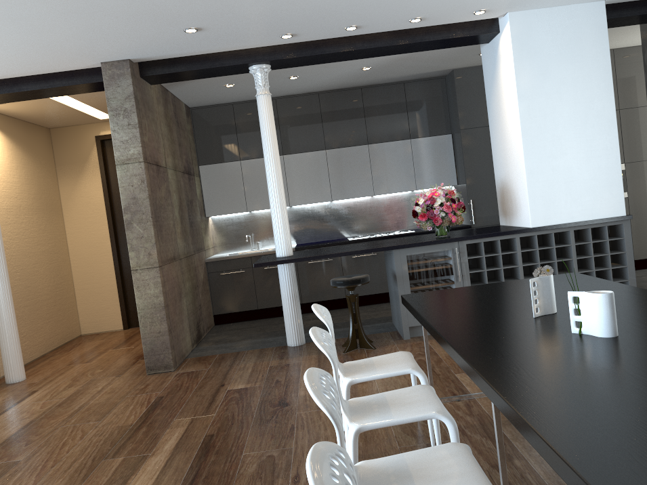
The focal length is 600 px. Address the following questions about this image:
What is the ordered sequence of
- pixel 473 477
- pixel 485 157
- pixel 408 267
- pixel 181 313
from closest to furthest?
pixel 473 477 → pixel 408 267 → pixel 181 313 → pixel 485 157

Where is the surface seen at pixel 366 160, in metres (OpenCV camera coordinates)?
(0.60, -1.14, 8.40)

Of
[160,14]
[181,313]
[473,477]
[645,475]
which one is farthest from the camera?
[181,313]

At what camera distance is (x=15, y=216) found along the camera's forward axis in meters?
7.28

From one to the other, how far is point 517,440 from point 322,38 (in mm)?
4106

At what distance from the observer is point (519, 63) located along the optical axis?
18.7 feet

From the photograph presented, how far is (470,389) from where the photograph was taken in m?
4.17

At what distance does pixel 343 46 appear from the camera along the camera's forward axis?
5.96 meters

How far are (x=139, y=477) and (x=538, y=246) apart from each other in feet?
14.2

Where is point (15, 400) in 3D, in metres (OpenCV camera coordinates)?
(-2.80, 1.44, 5.50)

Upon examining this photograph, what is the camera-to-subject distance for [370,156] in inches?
331

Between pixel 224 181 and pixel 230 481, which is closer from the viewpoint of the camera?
pixel 230 481

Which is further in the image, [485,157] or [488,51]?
[485,157]

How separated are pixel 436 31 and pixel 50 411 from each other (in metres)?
4.96

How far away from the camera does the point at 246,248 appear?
29.0 feet

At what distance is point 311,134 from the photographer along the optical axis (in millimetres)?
8380

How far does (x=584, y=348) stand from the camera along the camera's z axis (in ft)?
7.35

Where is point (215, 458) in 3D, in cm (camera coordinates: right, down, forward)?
(-64, 127, 354)

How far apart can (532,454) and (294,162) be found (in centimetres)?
597

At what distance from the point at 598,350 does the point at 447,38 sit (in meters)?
4.49

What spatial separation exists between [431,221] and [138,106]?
10.3 feet

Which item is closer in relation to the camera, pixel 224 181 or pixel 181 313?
pixel 181 313

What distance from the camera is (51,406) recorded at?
16.9 feet
